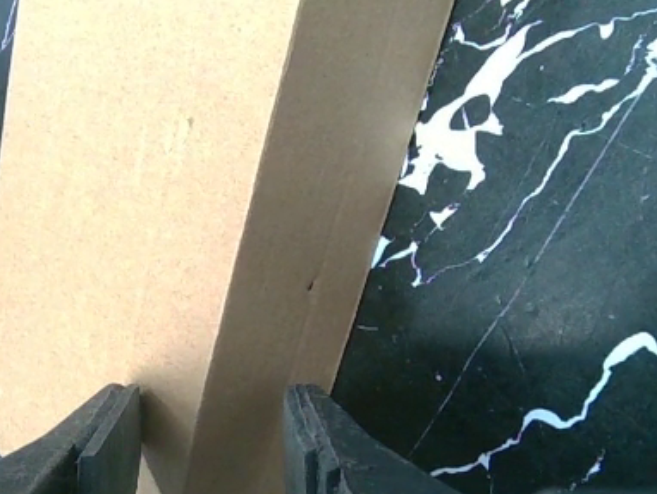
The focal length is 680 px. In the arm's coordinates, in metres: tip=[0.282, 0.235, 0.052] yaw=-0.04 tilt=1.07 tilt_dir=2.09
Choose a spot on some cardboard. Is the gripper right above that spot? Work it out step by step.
Cardboard: pixel (222, 62)
Spot straight below the gripper: (212, 395)
Error right in the image ≈ 0.016 m
Error up in the image ≈ 0.065 m
Image right, in the arm's axes = (cos(yaw), sin(yaw)) = (cos(-0.04), sin(-0.04)) = (0.999, -0.040)
Image up, in the arm's axes = (-sin(yaw), cos(yaw)) = (0.040, 0.999)
Move = error right × image right + error up × image up = 0.016 × (0.999, -0.040) + 0.065 × (0.040, 0.999) = (0.019, 0.064) m
Target = tip + move = (0.282, 0.235) + (0.019, 0.064) = (0.301, 0.299) m
Length of the move = √(0.019² + 0.064²) = 0.067 m
Lined up (within 0.02 m)? 0.067 ≥ 0.02, so no
